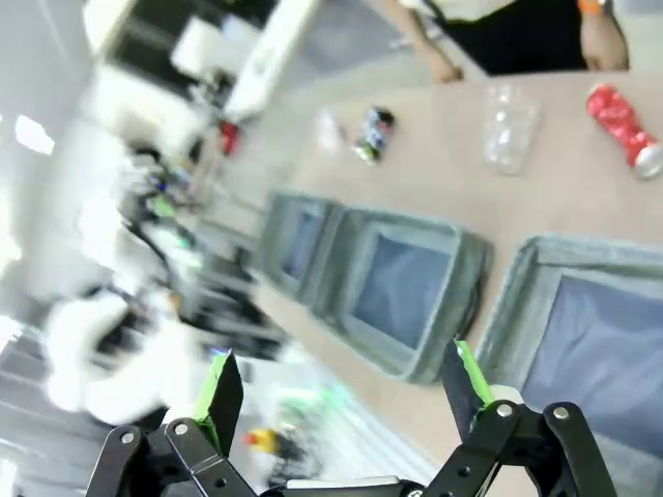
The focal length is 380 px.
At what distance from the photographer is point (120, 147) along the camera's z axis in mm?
4594

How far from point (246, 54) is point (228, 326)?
3.073 m

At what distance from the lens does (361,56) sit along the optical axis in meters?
3.013

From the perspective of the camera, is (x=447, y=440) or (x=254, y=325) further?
(x=254, y=325)

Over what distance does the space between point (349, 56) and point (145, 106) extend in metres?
3.065

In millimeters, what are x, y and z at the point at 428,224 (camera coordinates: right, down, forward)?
(140, -47, 526)

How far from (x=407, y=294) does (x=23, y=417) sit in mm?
3752

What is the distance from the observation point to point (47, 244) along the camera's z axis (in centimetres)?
370.0

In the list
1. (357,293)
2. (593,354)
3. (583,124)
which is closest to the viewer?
(593,354)

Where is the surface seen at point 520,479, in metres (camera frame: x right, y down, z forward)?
(0.224, 0.262, 0.351)

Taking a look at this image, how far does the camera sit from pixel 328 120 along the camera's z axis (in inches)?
36.38

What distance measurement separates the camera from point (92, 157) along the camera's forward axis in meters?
4.333

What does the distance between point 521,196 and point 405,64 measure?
7.602 feet

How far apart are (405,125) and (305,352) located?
2.189 ft

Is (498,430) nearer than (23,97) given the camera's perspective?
Yes

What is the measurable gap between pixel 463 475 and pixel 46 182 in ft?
16.750

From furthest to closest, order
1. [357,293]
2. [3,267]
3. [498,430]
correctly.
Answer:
[3,267] > [357,293] > [498,430]

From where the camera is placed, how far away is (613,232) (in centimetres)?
35.1

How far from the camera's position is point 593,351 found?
0.330 m

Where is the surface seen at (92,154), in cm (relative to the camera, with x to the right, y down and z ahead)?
(-323.1, -139.9, 432.8)

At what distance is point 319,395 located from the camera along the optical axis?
0.940 metres

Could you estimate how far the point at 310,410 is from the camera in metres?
0.949

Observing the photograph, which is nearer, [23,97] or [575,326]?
[575,326]
